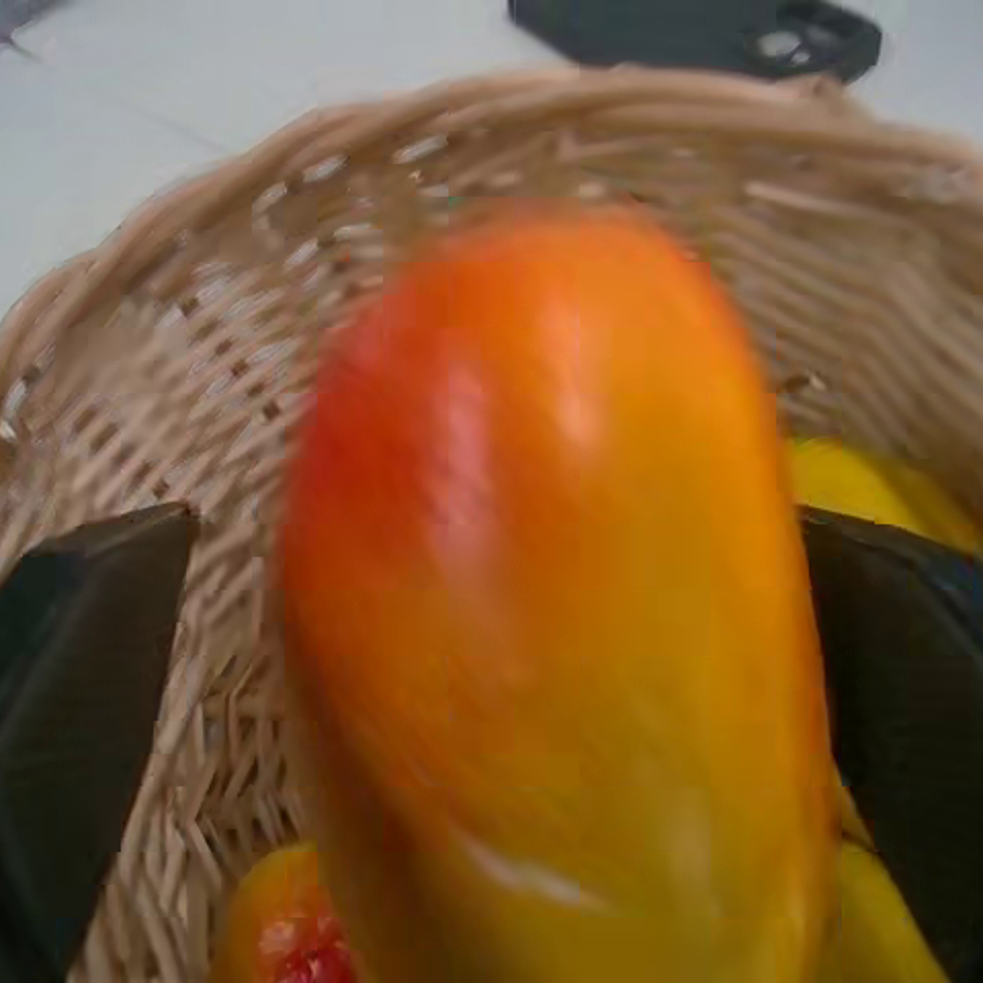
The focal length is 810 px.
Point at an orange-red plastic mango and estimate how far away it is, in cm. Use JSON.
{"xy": [556, 670], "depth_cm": 6.6}
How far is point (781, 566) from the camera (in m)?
0.076
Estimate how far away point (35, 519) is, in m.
0.138
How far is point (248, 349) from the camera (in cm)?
16.6
